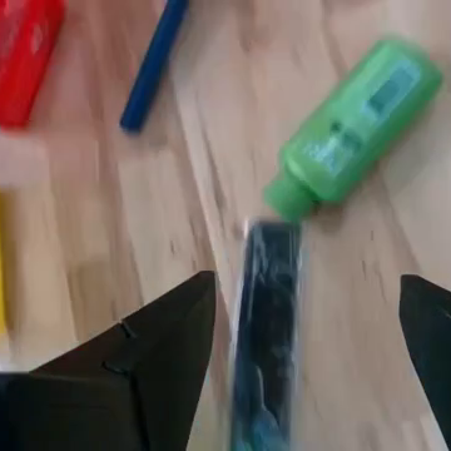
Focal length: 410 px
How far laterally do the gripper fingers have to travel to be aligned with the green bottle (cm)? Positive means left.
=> -2.4
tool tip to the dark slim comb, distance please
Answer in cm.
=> 9.2
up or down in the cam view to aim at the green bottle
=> up
